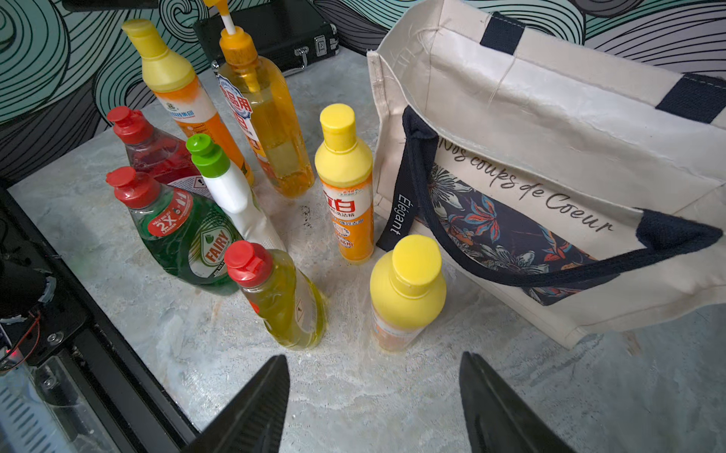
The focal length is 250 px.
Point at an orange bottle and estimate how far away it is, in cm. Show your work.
Position in the image: (167, 71)
Opposite edges: (172, 116), (205, 90)
Span in pixels = √((205 − 172)² + (116 − 90)²) = 42 px
Physical span ≈ 5.0 cm
Distance from the camera = focal length × physical span / span in pixels = 250 × 5.0 / 42 = 29.8 cm
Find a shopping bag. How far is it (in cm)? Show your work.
Position in the image: (550, 151)
Opposite edges: (546, 34), (546, 334)
Span in pixels = 334 − 34 = 300 px
Physical span ≈ 33.9 cm
Distance from the camera = focal length × physical span / span in pixels = 250 × 33.9 / 300 = 28.2 cm
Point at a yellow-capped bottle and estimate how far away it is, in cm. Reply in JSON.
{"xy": [407, 279], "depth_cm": 13.6}
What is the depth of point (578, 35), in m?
0.44
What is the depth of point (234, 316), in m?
0.36
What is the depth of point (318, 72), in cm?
64.2
